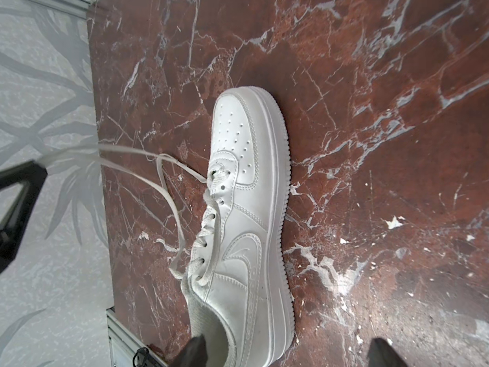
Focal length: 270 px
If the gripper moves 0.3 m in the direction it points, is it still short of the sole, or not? no
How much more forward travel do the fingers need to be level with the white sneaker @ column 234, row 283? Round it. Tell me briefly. I'd say 0.12 m.
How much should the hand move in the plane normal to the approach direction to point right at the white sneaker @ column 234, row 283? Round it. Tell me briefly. It's 0.04 m to the left and 0.08 m down.
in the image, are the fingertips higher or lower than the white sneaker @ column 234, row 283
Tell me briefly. In the image, the fingertips appear lower than the white sneaker @ column 234, row 283.
